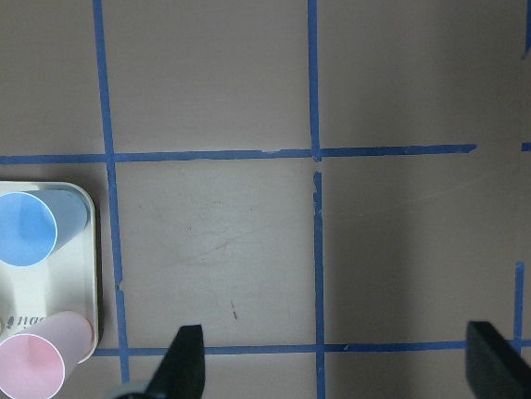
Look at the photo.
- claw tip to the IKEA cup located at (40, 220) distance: 44.9 centimeters
